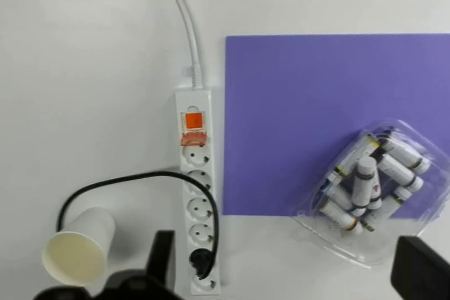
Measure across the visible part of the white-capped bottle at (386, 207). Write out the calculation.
True span ≈ 8.0 cm
Opposite edges: (364, 228), (406, 189)
Apparent span = sqrt((406 - 364)^2 + (228 - 189)^2) = 57 px
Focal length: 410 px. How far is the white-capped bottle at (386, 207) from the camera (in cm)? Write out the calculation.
Depth = focal length * true span / apparent span = 410 * 8.0 / 57 = 57.5 cm
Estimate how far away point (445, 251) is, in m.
0.646
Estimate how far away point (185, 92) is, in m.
0.519
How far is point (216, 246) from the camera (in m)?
0.597
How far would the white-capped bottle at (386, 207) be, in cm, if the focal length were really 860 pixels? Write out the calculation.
Depth = focal length * true span / apparent span = 860 * 8.0 / 57 = 120.7 cm
